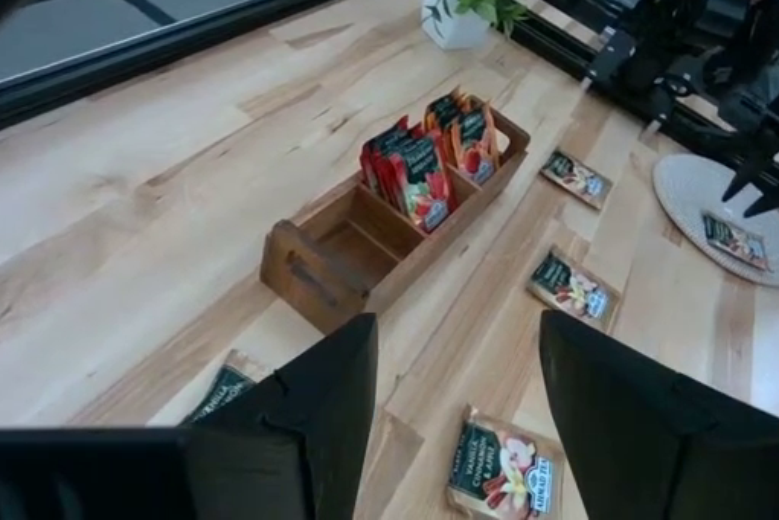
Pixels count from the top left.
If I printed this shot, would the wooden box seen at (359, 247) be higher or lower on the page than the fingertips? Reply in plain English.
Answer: In the shot, the wooden box seen at (359, 247) appears higher than the fingertips.
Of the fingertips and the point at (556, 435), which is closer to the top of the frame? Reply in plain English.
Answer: The fingertips are closer to the top edge than the point at (556, 435).
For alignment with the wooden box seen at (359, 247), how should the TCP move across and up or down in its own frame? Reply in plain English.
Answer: Aligning the claw with the wooden box seen at (359, 247) in the tool frame takes 55 millimetres left and 69 millimetres down.
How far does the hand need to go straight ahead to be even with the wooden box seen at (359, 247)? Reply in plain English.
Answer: In the gripper's forward direction, the gap from the tips to the wooden box seen at (359, 247) measures 253 millimetres.
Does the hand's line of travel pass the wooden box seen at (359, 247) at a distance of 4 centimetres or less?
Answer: No
